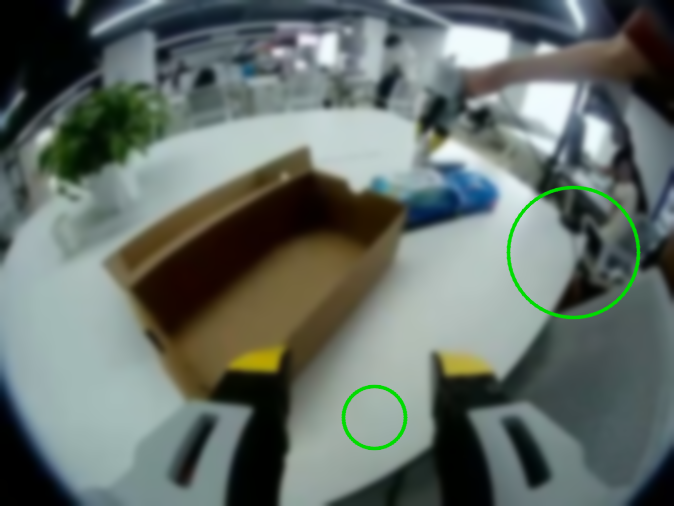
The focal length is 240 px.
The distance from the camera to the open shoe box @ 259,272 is 303 millimetres.
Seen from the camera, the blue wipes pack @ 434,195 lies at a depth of 374 millimetres.
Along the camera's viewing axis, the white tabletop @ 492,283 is 309 millimetres out.
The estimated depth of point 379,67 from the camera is 4460 millimetres.
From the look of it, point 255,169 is 418 millimetres from the camera.
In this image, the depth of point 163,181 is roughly 487 millimetres.
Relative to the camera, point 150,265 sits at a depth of 191 millimetres.
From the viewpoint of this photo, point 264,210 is 296 millimetres away.
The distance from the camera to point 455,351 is 235 millimetres.
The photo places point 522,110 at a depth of 3019 millimetres.
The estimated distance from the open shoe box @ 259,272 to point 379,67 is 6181 millimetres.
